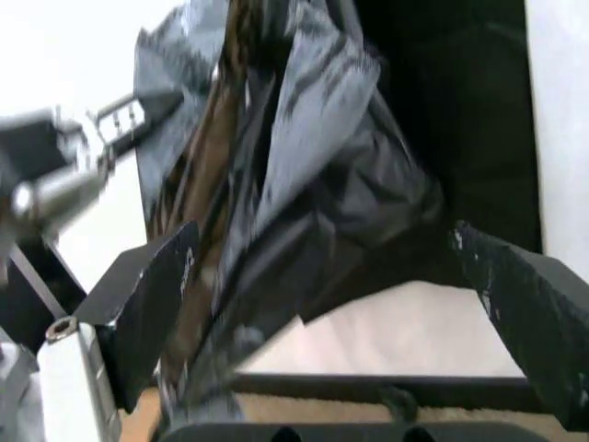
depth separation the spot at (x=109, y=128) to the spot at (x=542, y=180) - 14.7 cm
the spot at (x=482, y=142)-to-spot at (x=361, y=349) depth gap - 24.1 cm
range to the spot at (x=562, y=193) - 32.5 cm
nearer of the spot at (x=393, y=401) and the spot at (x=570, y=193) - the spot at (x=570, y=193)
